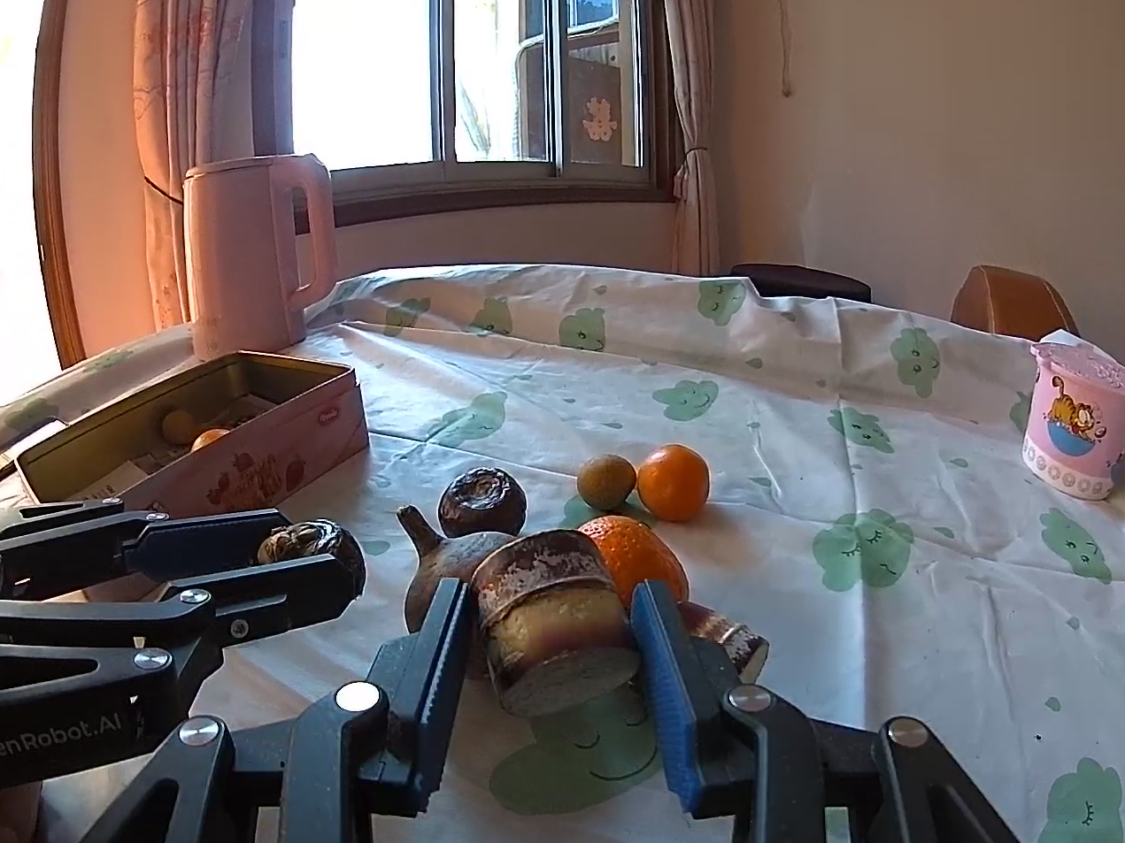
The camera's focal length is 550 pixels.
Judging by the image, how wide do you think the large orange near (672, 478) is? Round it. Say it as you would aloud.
three centimetres

